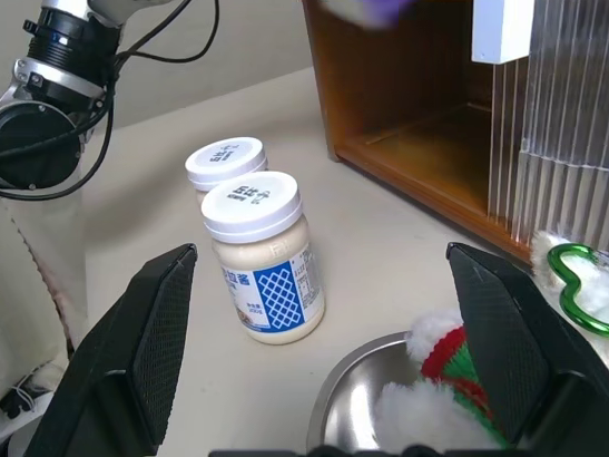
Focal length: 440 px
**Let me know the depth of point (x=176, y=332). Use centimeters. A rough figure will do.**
9

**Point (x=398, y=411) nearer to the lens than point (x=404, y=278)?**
yes

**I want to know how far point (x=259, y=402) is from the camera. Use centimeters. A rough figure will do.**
25

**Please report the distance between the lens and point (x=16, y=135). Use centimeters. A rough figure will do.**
31

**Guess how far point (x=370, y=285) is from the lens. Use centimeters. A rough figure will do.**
31

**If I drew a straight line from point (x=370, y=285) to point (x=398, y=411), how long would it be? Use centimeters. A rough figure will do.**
14

